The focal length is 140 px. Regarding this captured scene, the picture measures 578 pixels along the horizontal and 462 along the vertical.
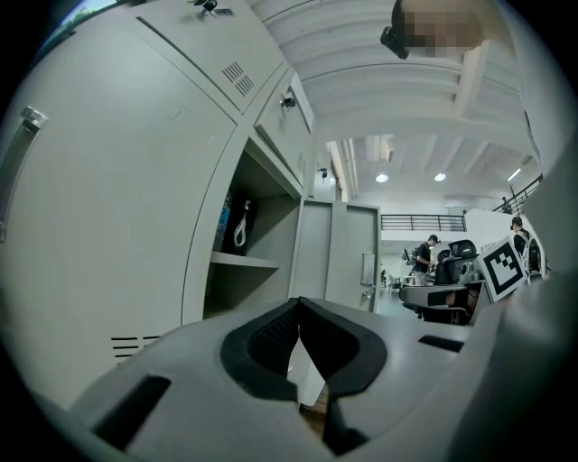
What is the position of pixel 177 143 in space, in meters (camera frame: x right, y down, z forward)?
(-0.133, -0.102, 0.115)

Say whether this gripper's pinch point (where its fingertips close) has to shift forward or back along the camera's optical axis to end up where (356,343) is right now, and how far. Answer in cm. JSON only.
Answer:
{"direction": "back", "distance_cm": 5.9}

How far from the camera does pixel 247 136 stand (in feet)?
0.684

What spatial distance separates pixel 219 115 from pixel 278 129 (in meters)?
0.156

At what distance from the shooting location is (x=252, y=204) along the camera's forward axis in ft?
1.387

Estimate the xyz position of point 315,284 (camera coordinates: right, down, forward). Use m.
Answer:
(0.069, 0.155, 0.376)

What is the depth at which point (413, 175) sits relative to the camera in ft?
13.918

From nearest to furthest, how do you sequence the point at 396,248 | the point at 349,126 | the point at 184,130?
the point at 184,130
the point at 349,126
the point at 396,248

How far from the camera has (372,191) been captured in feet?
18.999

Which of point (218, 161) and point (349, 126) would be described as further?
point (349, 126)

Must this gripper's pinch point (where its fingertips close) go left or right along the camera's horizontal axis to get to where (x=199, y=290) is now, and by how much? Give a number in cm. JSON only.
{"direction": "left", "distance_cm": 12.8}

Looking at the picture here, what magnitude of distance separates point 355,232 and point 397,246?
643.6cm

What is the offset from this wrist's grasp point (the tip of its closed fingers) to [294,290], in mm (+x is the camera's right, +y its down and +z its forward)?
(1, 119, 269)

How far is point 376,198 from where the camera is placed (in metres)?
5.671

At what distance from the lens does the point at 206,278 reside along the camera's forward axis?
15.9 cm

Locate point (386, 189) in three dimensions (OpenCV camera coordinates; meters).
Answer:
(4.435, -1.972, 5.477)

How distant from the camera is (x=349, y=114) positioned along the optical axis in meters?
1.236

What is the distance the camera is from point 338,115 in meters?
1.307

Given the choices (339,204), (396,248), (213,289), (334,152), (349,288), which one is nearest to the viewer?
(349,288)

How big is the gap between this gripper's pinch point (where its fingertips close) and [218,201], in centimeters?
15.9

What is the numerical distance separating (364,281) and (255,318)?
1.220ft

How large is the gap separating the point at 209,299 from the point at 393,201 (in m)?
7.040

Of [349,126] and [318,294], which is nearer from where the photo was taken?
[318,294]

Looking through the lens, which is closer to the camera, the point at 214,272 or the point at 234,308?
the point at 234,308

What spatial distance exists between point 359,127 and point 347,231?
151.7cm

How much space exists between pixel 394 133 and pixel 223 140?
179.7 centimetres

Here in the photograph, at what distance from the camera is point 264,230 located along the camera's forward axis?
0.466m
